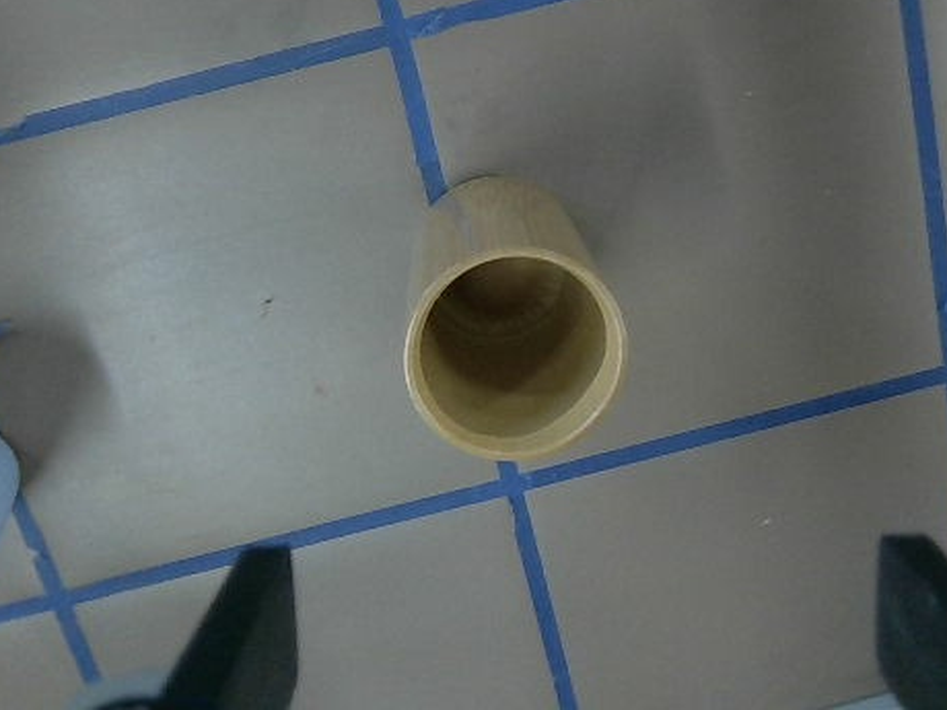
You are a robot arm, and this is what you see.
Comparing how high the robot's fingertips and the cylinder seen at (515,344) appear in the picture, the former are lower.
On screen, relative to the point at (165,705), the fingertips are higher.
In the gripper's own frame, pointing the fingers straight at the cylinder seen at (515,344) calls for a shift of 0.9 cm left and 3.6 cm down.
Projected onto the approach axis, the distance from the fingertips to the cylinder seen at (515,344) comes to 29.3 cm.
